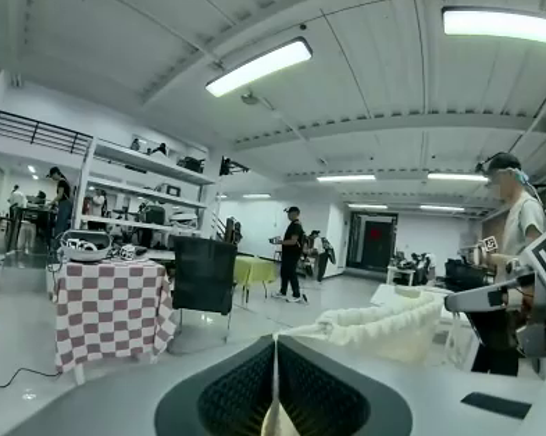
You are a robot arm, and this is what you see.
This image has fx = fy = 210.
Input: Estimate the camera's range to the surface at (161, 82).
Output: About 2.31 metres.
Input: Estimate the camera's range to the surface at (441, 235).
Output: About 4.71 metres.
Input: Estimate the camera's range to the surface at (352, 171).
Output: About 4.82 metres.
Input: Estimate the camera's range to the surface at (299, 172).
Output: About 5.46 metres.
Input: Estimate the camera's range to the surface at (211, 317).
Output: About 2.31 metres.
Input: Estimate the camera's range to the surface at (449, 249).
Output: About 4.58 metres.
